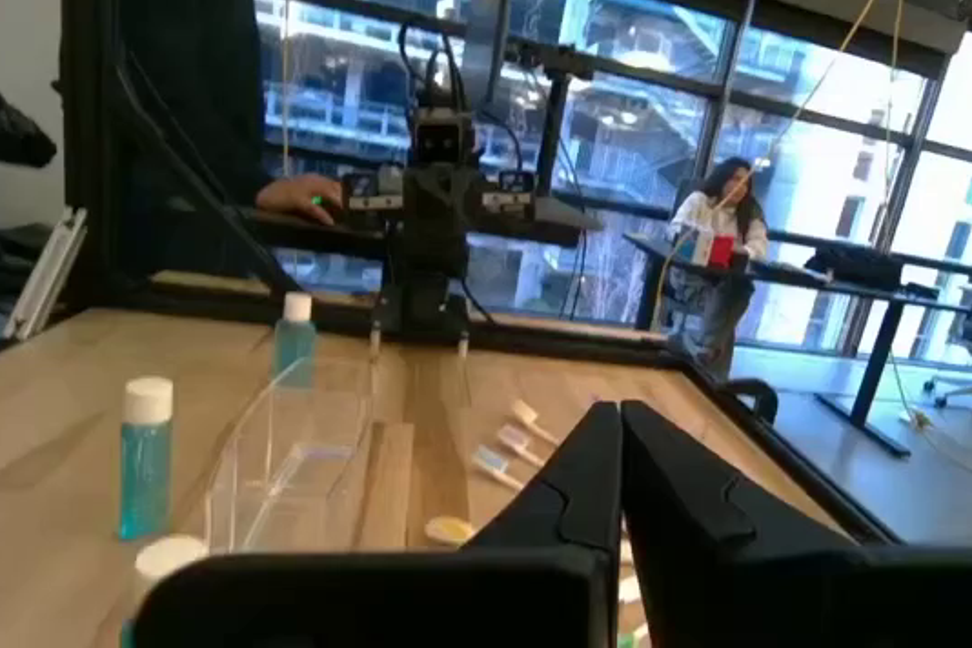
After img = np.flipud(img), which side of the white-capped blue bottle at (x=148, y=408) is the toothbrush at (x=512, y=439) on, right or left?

right

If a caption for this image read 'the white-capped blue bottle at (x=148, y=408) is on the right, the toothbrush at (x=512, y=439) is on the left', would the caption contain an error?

yes

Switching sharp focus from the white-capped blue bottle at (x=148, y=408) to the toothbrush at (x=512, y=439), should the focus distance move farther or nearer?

farther

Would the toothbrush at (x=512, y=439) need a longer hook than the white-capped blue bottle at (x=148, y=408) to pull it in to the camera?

yes

